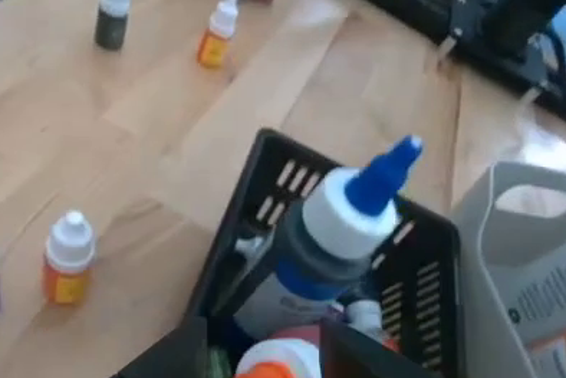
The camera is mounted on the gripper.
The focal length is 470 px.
Prompt: Between the blue nozzle at (374, 186) and the black basket, which is at greater depth?
Options: the blue nozzle | the black basket
Response: the black basket

Prompt: Am I right that the blue nozzle at (374, 186) is wider than 0.03 metres?
Options: No | Yes
Response: No

